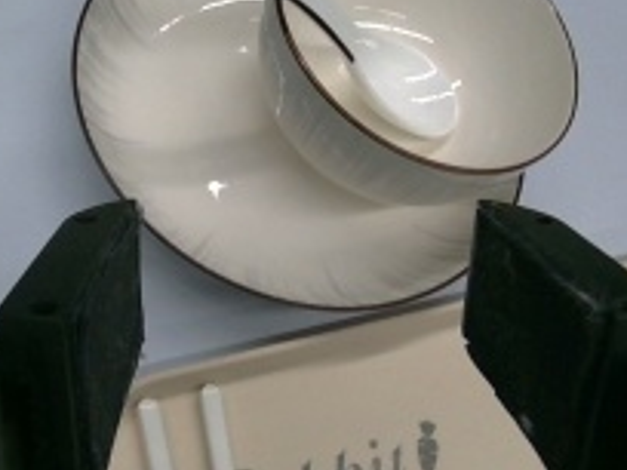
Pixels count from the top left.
camera to pixel (x=47, y=284) distance pls
Measure in cm.
7.8 centimeters.
Compare pixel (x=339, y=351) with pixel (x=364, y=152): which one is closer to the camera?
Pixel (x=364, y=152).
What is the depth value of pixel (x=275, y=462), in cm?
22.4 centimeters.
Could you work out the distance between pixel (x=69, y=382) and pixel (x=275, y=462), in cm?
16.4 centimeters.
Is pixel (x=311, y=176) less than 16 centimeters from the camera?
No.
quick q: pixel (x=69, y=382) under 3 centimeters from the cam?
No.
Please compute the straight-line distance between pixel (x=47, y=284) and pixel (x=311, y=176). Measure in cm.
19.8 centimeters.
